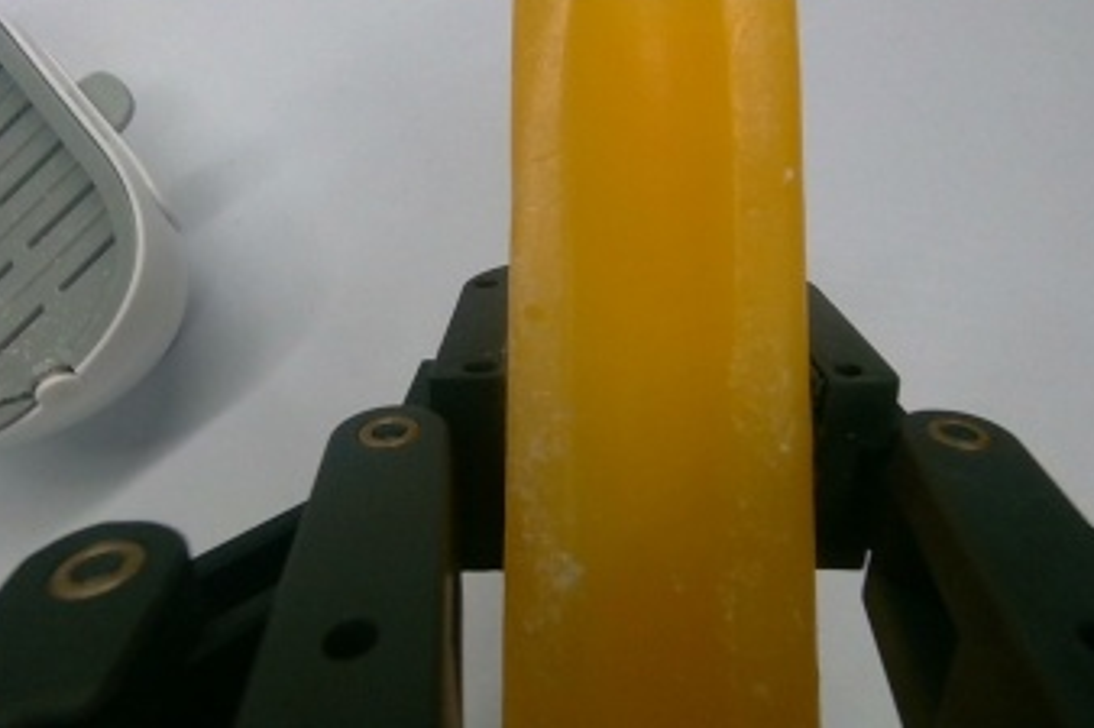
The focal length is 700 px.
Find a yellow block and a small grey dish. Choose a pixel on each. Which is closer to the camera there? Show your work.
Yellow block: at (658, 626), depth ≈ 6.9 cm
Small grey dish: at (43, 263), depth ≈ 18.3 cm
Comparison: 6.9 < 18.3
Answer: yellow block
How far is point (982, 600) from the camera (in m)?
0.056
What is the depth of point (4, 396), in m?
0.179
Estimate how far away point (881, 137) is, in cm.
24.3
